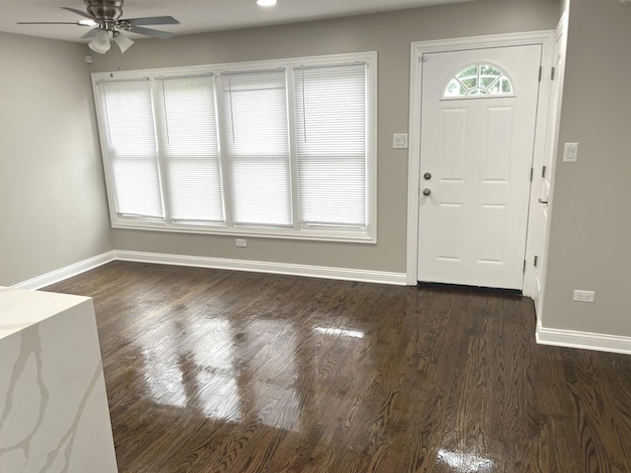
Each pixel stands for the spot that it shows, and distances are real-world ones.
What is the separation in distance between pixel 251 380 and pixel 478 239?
238cm

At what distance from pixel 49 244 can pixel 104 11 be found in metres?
2.66

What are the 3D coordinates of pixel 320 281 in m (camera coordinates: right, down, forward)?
(0.05, 0.45, 4.56)

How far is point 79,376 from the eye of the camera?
5.26ft

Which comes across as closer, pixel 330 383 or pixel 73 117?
pixel 330 383

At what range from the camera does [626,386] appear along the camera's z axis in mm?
2631

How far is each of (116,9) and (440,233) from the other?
10.1ft

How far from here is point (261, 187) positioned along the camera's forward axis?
4709 mm

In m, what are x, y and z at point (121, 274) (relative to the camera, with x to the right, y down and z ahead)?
(-2.11, 0.41, 4.98)

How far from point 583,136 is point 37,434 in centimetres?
314

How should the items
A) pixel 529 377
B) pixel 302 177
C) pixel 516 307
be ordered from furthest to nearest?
1. pixel 302 177
2. pixel 516 307
3. pixel 529 377

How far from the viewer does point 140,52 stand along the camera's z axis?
4.76 metres

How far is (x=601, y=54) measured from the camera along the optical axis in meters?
2.71

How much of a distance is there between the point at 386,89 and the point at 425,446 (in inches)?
115

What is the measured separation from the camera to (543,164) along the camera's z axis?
12.1ft

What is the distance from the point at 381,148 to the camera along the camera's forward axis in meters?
4.15

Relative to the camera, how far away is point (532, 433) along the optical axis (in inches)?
89.4

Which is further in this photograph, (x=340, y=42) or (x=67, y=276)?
(x=67, y=276)

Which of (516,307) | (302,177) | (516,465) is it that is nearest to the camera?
(516,465)

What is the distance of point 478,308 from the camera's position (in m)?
3.78

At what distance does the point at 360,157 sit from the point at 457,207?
0.98 meters

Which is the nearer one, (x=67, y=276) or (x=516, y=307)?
(x=516, y=307)

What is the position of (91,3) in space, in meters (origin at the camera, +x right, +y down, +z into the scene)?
(-1.45, -1.50, 2.96)
